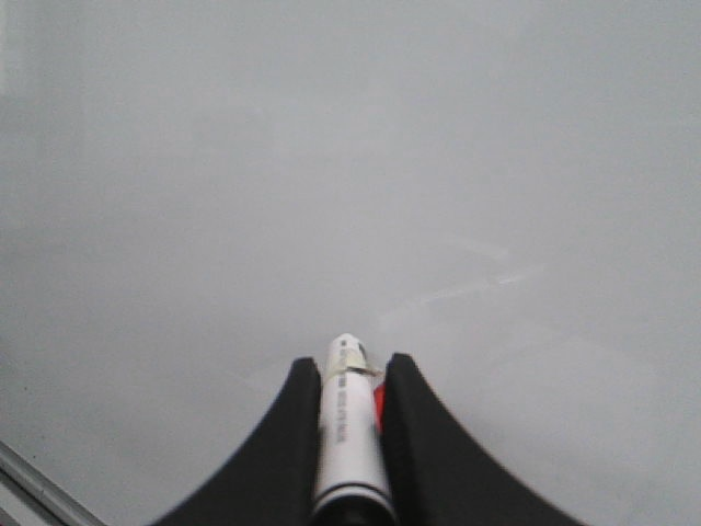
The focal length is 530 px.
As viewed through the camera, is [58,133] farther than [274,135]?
Yes

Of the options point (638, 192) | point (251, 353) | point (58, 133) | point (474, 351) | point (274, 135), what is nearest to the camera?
point (638, 192)

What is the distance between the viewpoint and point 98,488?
351 mm

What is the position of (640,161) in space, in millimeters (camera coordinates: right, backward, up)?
(88, -166, 28)

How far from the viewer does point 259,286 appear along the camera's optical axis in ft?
0.833

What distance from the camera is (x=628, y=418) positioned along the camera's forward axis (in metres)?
0.179

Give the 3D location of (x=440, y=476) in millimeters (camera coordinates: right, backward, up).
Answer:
(11, -72, -30)

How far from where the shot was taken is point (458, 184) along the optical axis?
0.197 metres

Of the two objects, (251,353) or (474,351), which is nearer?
(474,351)

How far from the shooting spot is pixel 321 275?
0.768 feet

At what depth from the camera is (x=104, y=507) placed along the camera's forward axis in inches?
13.75

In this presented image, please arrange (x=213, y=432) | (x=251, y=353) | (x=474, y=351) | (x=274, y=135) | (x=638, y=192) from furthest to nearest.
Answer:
1. (x=213, y=432)
2. (x=251, y=353)
3. (x=274, y=135)
4. (x=474, y=351)
5. (x=638, y=192)

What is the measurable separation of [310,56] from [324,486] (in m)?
0.182

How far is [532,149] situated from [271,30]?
126 mm

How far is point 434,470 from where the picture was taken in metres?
0.073

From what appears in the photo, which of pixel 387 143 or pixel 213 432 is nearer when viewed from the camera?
pixel 387 143

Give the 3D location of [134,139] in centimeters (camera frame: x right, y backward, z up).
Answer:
(-11.7, -28.6, 5.9)

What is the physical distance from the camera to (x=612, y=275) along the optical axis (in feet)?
0.574

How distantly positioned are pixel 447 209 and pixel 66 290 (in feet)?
0.853

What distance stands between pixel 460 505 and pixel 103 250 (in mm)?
296

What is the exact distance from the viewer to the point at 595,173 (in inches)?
6.82

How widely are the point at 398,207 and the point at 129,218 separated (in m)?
0.165

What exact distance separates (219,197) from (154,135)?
0.053m
